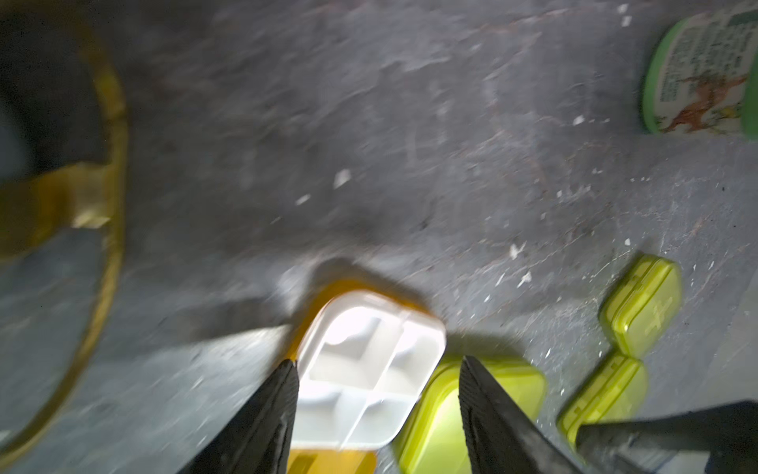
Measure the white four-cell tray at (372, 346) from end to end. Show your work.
Physical span ~ 6.5 cm
Edge pixels: (321, 448), (394, 301)
Apparent span = sqrt((394 - 321)**2 + (448 - 301)**2) = 164 px
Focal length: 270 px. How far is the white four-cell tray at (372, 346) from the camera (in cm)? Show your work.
Depth = focal length * physical span / apparent span = 270 * 6.5 / 164 = 10.7 cm
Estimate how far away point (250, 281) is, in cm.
9.7
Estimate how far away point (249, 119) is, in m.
0.083
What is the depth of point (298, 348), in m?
0.106
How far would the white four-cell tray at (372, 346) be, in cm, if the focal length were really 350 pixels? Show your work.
Depth = focal length * physical span / apparent span = 350 * 6.5 / 164 = 13.9 cm
